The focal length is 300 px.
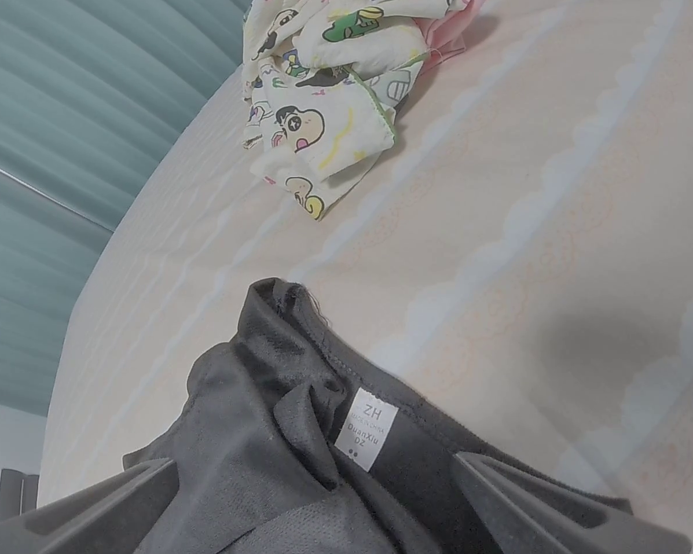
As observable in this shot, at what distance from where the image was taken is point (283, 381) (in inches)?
5.32

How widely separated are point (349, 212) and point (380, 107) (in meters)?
0.066

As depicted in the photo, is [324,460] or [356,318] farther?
[356,318]

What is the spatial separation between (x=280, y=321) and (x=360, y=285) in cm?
4.4

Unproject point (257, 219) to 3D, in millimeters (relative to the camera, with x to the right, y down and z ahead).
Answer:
(-73, -49, 243)

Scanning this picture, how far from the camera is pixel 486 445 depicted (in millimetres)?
86

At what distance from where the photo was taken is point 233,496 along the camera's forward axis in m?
0.102

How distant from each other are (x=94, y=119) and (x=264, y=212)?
1412 millimetres

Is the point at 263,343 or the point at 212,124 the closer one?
the point at 263,343

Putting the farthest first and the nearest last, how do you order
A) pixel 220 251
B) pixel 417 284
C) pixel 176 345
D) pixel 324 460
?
pixel 220 251 > pixel 176 345 > pixel 417 284 > pixel 324 460

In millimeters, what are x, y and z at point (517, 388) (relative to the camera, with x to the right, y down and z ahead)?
(58, 35, 91)

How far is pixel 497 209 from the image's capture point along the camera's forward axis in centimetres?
12.6

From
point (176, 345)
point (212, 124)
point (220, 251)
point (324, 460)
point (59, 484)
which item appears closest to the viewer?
point (324, 460)

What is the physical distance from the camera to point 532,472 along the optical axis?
0.245 ft

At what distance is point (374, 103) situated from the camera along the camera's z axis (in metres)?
0.168

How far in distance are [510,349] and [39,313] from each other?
2136mm

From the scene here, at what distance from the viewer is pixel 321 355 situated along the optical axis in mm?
137

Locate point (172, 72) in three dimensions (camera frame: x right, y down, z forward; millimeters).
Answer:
(-728, -935, 1063)

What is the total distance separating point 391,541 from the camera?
74mm

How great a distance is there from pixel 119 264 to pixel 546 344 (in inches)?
29.72

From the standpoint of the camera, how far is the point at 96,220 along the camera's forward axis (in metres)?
1.184

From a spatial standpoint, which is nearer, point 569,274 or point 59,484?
point 569,274

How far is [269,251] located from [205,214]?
6.70 inches
